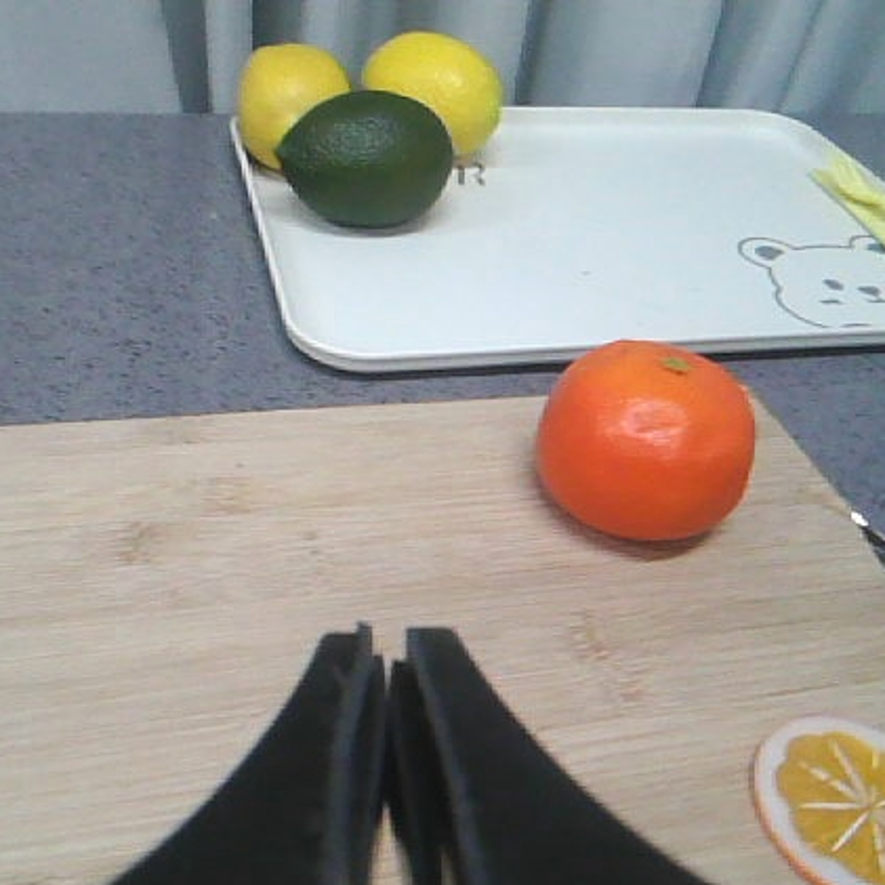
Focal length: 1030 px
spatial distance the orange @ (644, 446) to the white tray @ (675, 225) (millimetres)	286
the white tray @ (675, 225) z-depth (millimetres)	561
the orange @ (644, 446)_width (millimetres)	67
